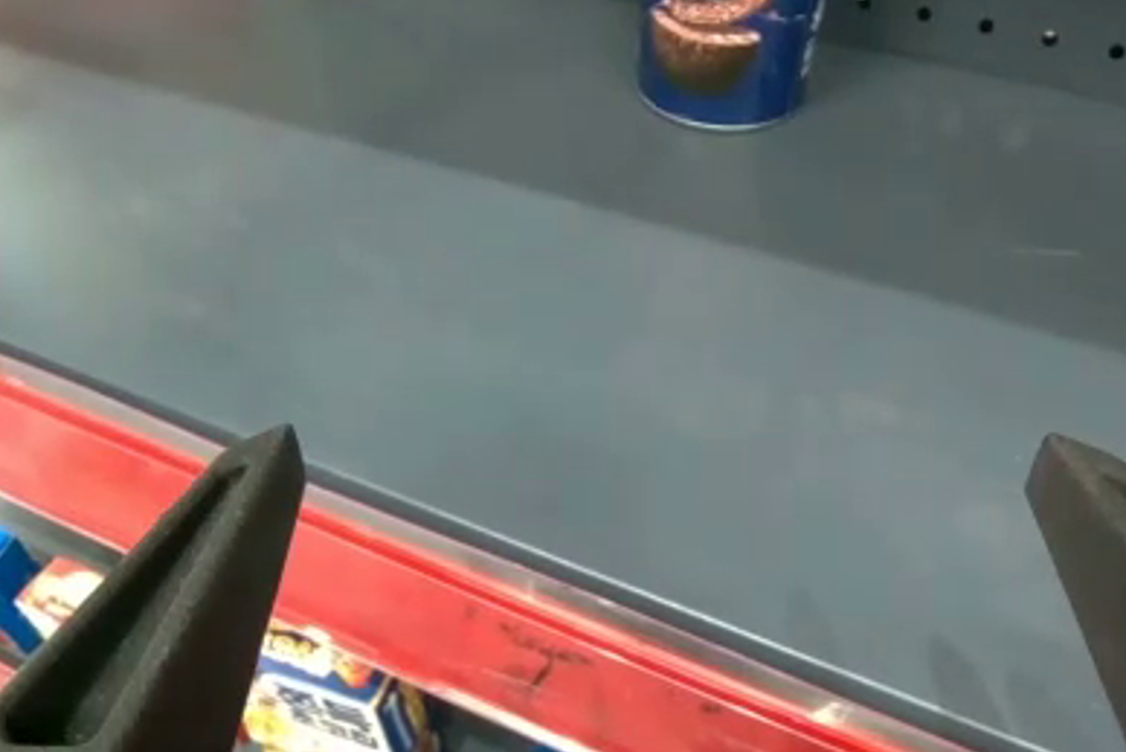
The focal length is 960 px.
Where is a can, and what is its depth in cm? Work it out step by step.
Location: (729, 15)
Edge pixels: (642, 49), (811, 49)
Size in pixels = 811 − 642 = 169 px
Physical size ≈ 6.7 cm
Depth = focal length × physical size / size in pixels = 960 × 6.7 / 169 = 38.1 cm
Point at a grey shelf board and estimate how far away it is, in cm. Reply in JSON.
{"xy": [303, 195], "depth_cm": 36.5}
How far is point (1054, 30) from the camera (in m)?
0.389
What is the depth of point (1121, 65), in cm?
38.9
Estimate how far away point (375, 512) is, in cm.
27.4
